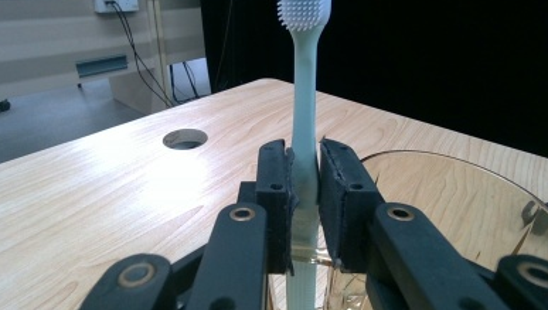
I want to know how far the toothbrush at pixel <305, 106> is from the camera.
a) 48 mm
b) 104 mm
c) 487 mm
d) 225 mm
b

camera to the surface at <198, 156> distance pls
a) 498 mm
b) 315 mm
b

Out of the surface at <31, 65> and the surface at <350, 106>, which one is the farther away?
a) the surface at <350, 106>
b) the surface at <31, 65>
b

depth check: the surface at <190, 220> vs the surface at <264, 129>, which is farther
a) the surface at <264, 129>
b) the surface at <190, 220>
a

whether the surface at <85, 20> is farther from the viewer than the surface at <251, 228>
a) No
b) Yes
b

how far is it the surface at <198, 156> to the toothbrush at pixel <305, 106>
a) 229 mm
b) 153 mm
a

